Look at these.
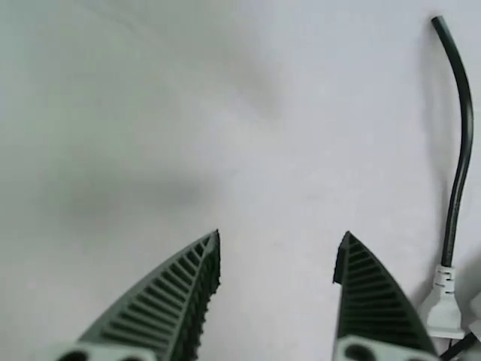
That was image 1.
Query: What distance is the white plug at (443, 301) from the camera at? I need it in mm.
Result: 178 mm
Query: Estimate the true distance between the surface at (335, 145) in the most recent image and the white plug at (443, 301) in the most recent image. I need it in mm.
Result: 100 mm
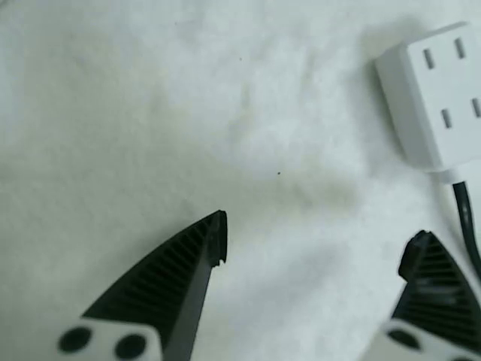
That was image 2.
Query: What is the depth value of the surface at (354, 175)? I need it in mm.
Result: 145 mm
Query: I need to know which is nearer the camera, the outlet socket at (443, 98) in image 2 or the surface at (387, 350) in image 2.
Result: the surface at (387, 350) in image 2
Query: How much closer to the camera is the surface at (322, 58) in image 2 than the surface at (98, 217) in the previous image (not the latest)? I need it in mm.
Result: 39 mm
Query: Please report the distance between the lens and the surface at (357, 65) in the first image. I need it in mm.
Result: 163 mm
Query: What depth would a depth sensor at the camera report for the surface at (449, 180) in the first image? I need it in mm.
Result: 174 mm
